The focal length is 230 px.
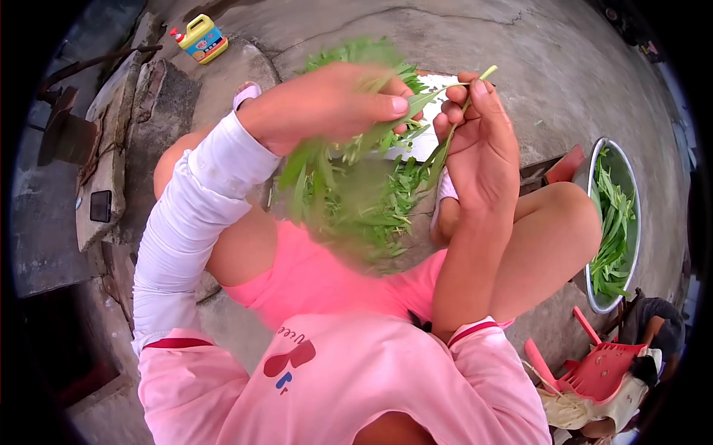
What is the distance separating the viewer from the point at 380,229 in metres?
0.637

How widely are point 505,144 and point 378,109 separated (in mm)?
101

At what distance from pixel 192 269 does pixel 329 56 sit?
0.578m

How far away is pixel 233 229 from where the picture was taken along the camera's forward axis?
0.262 meters

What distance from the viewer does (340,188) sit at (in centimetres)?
62.4

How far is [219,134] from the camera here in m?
0.125

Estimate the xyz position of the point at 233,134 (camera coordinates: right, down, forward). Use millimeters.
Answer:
(-83, -60, 126)

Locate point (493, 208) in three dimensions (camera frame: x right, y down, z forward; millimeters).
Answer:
(116, -14, 170)

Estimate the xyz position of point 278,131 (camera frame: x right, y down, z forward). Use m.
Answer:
(-0.053, -0.061, 0.135)

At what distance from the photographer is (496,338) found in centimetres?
22.2

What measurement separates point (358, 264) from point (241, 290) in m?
0.394

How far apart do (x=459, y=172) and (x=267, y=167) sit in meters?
0.168

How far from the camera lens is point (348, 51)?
473 millimetres

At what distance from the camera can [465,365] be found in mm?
198

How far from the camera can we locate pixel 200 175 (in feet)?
0.435

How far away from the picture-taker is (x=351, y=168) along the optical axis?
62.1 cm
